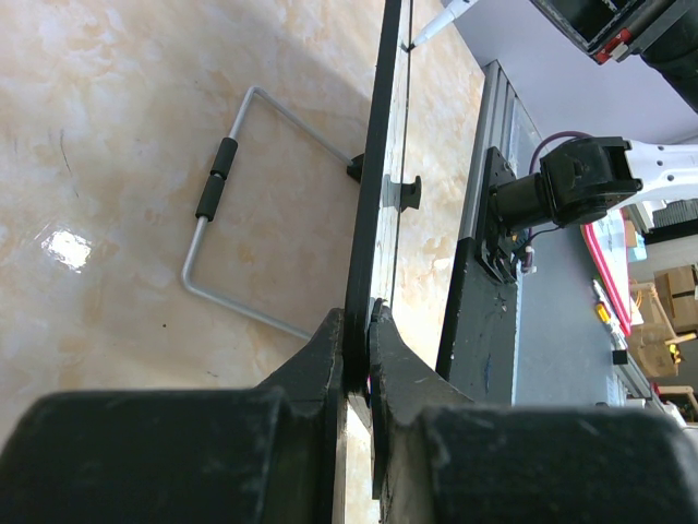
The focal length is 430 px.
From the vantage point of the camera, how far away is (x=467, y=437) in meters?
0.033

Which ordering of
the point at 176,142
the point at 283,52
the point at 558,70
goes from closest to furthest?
the point at 176,142, the point at 283,52, the point at 558,70

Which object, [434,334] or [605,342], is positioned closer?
[434,334]

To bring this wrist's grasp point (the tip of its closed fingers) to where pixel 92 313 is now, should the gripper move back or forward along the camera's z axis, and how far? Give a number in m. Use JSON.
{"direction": "forward", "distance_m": 0.040}

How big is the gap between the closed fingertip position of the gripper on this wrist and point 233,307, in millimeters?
117

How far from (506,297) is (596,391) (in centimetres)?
32.9

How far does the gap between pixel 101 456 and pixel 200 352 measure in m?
0.203

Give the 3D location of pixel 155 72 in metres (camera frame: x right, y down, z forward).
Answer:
(-0.113, -0.107, 0.238)

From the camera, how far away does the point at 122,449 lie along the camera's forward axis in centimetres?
3.2

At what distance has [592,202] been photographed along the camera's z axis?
0.443 meters

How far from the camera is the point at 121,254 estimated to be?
0.670 ft

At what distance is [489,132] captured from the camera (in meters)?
0.602

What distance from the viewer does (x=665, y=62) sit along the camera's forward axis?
0.276m

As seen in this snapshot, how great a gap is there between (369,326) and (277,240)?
17.0 cm

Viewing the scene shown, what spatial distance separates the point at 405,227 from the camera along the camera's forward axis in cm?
39.4

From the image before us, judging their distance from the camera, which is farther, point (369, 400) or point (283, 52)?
point (283, 52)

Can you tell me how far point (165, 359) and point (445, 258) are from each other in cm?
29.9

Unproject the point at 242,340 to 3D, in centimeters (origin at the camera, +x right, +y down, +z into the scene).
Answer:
(-6.4, 4.4, 24.3)

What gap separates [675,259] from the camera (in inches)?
128.98

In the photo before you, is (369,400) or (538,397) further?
(538,397)

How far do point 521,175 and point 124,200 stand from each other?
59.4 cm

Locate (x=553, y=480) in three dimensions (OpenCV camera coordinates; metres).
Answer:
(0.014, 0.016, 0.030)

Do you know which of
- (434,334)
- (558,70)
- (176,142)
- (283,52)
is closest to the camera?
(176,142)

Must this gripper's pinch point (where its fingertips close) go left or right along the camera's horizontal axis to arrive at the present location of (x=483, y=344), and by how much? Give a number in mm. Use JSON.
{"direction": "right", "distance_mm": 135}

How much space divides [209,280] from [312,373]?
0.163 metres

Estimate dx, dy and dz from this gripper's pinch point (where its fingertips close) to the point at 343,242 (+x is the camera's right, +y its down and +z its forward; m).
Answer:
(-0.010, -0.034, 0.175)

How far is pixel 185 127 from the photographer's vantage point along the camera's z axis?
246 mm
